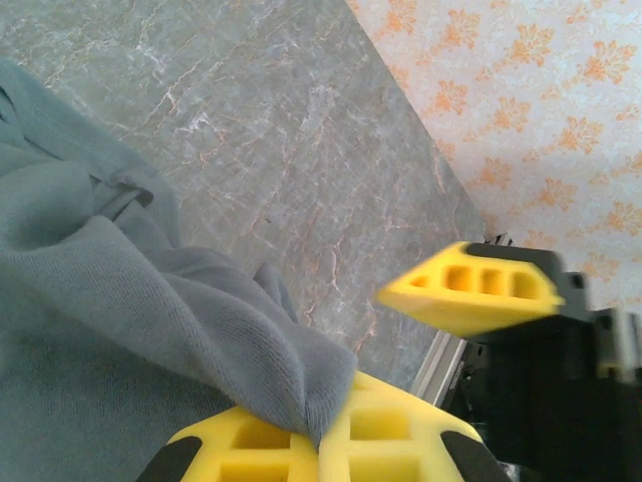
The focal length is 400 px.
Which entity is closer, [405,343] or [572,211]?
[405,343]

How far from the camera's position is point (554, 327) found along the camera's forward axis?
0.509ft

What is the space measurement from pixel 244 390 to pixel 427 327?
415 millimetres

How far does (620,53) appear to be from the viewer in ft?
1.577

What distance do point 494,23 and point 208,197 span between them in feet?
1.545

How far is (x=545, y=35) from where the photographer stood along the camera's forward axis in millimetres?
510

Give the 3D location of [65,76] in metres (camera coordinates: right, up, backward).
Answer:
(-0.178, 0.118, -0.278)

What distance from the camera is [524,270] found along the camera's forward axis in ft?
0.487

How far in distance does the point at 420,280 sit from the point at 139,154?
0.240 meters

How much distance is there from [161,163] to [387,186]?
279mm

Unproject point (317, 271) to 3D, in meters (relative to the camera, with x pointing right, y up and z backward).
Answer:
(0.001, -0.028, -0.375)

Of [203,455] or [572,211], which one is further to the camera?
[572,211]

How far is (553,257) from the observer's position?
0.496 ft

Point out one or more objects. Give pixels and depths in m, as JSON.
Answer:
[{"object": "wall", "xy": [542, 100], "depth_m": 0.549}]

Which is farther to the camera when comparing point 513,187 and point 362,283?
point 513,187

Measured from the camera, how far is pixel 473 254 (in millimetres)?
154

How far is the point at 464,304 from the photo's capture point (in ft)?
0.485

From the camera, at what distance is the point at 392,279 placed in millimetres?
443
